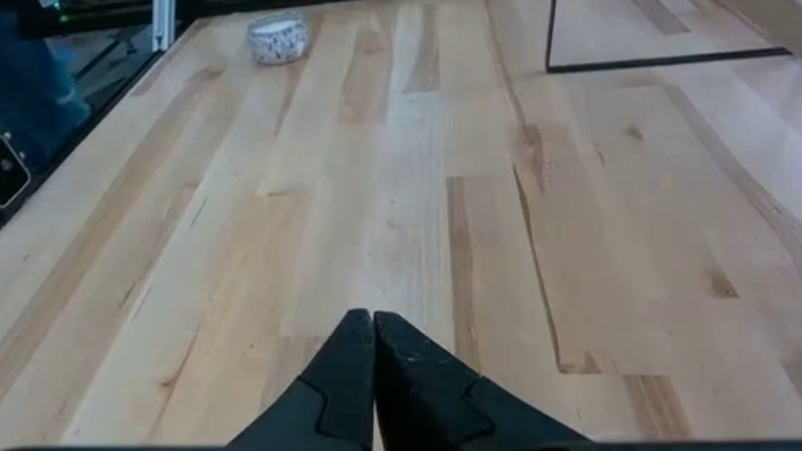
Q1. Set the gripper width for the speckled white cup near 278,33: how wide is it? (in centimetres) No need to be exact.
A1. 6 cm

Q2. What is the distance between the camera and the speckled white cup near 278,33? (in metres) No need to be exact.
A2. 0.53 m

